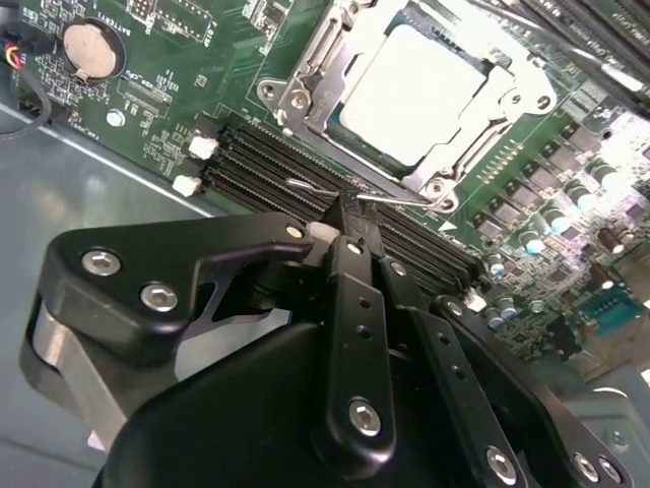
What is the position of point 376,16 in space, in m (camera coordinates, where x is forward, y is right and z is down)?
(0.139, 0.019, -0.078)

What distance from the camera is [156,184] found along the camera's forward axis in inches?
7.36

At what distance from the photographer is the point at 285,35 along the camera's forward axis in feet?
0.495

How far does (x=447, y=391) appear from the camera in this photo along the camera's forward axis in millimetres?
76

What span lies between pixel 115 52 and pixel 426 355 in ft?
0.516

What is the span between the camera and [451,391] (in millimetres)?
76

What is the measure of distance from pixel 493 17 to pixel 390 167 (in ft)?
0.216

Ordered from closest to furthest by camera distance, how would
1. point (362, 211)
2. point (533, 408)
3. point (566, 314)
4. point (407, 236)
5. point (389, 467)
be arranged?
point (389, 467), point (533, 408), point (362, 211), point (407, 236), point (566, 314)

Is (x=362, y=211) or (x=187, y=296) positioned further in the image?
(x=362, y=211)

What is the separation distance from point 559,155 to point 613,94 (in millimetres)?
28

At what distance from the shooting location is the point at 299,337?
8.3 cm

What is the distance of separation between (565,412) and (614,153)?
0.127 m

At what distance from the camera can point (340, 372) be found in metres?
0.069

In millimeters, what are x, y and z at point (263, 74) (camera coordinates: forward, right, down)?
(160, -24, -67)

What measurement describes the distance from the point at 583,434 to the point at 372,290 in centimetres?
5.5

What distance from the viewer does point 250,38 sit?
0.153m

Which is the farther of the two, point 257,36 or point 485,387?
point 257,36

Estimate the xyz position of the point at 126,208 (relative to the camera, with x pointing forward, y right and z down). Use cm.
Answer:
(17.2, -8.4, -1.4)

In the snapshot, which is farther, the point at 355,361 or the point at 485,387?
the point at 485,387

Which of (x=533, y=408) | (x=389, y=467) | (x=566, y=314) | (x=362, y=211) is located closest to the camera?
(x=389, y=467)

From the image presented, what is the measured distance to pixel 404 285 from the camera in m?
0.118

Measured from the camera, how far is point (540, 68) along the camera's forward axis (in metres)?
0.149
